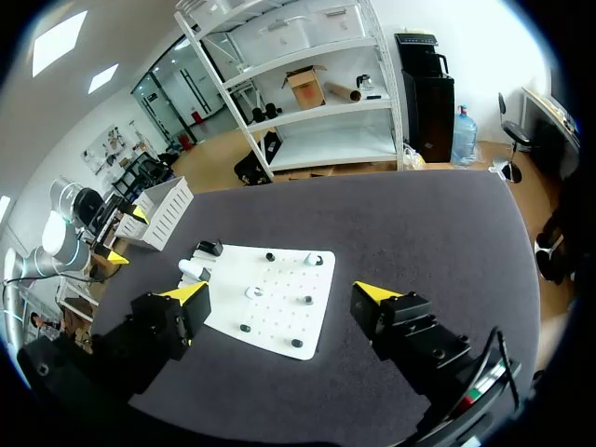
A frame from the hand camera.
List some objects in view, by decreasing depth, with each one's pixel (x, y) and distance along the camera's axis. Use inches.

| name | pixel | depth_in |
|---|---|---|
| black office chair | [154, 172] | 88.2 |
| black backpack | [249, 169] | 70.5 |
| white metal shelf | [357, 144] | 57.8 |
| cardboard box | [308, 93] | 43.4 |
| white metal shelf | [334, 105] | 43.2 |
| white plastic basket | [164, 204] | 18.9 |
| white plastic hook | [251, 292] | 11.2 |
| white pegboard | [273, 300] | 10.5 |

